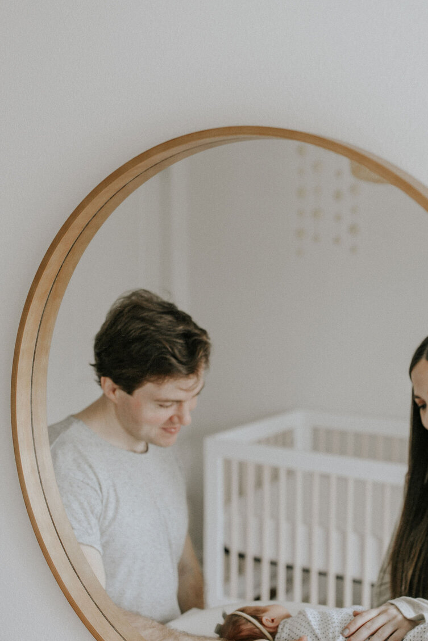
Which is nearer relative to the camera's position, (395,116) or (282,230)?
(395,116)

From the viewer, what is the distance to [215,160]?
1.30 meters

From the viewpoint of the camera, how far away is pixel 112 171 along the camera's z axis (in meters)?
1.33

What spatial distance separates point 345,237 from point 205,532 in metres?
0.60

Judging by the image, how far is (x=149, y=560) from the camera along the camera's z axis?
1.41 meters

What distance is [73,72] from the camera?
1.37 m

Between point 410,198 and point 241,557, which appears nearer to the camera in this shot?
point 410,198

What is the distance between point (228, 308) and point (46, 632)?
727 millimetres

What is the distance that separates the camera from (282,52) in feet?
3.76

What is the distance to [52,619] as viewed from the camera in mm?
1437

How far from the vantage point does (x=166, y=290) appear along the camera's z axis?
1.39 meters

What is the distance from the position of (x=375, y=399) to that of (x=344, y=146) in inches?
15.8

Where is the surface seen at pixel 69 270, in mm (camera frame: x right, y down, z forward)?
(-265, -91, 1407)

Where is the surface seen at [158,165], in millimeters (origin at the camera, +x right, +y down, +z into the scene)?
(-93, -264, 1307)

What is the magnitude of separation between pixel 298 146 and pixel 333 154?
0.07 m

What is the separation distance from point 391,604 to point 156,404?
0.56 m

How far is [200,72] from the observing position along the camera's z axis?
1.23 m

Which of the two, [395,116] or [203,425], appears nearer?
[395,116]

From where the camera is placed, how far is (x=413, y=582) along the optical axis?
1.10 m

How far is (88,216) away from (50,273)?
131 mm

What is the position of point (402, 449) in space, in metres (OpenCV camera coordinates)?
(0.29, 0.20, 1.13)
